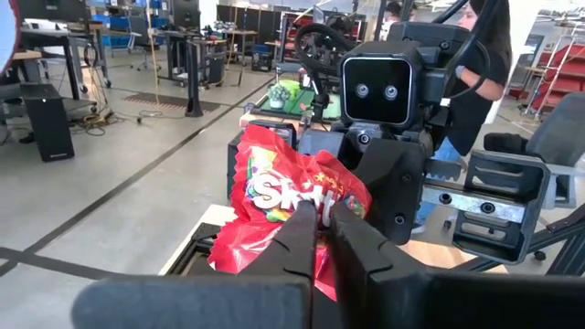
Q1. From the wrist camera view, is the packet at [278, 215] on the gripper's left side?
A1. Yep.

